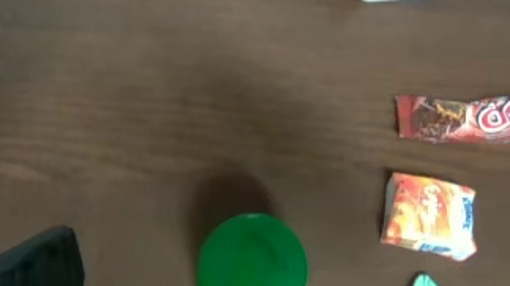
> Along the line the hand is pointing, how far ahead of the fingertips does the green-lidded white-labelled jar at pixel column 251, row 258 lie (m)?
Estimated 0.153 m.
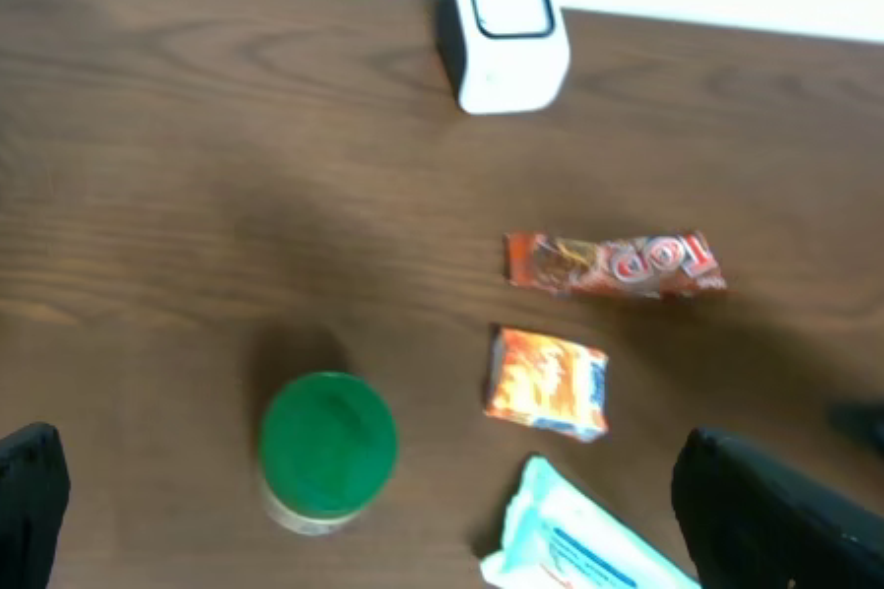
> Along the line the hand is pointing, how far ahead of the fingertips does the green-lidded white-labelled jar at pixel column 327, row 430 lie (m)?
Estimated 0.161 m.
